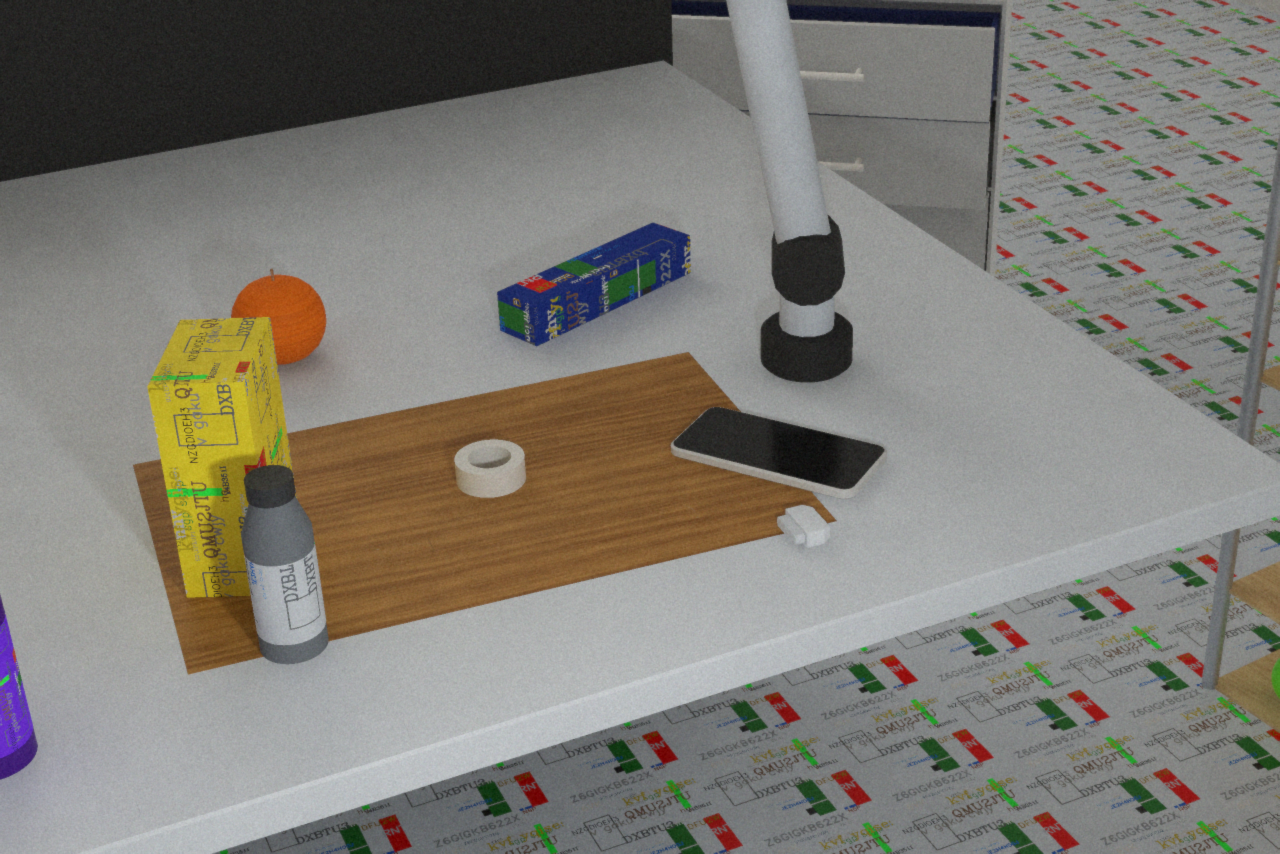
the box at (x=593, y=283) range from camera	158 centimetres
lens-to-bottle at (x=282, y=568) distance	115 centimetres
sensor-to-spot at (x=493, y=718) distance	113 centimetres
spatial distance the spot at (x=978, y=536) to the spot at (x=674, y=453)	24 centimetres
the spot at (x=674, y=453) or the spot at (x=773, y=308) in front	the spot at (x=674, y=453)
